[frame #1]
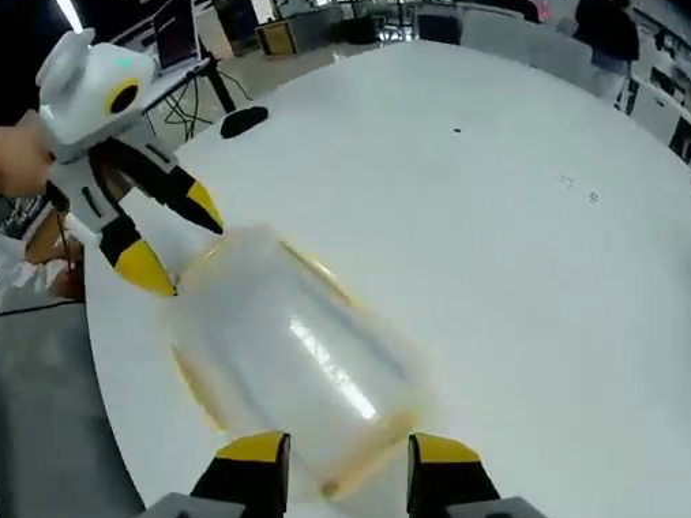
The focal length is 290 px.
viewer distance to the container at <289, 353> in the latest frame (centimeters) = 22.2
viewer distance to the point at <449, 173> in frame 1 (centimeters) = 31.3
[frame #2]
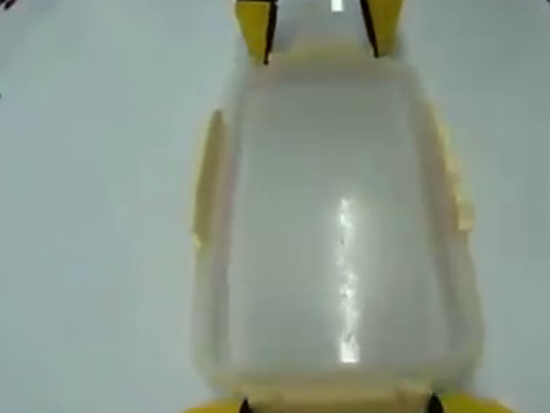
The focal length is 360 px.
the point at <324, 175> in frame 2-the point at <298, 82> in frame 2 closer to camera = point at <324, 175> in frame 2
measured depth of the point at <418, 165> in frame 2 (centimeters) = 16.5
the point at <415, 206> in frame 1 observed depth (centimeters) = 29.1
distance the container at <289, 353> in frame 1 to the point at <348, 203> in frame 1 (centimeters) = 17.0
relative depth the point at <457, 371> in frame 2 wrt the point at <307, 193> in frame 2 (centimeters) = -5.5
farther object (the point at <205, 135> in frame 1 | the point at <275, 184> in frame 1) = point at <205, 135> in frame 1
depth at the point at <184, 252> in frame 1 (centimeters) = 32.3
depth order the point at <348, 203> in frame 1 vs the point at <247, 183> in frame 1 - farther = point at <247, 183> in frame 1
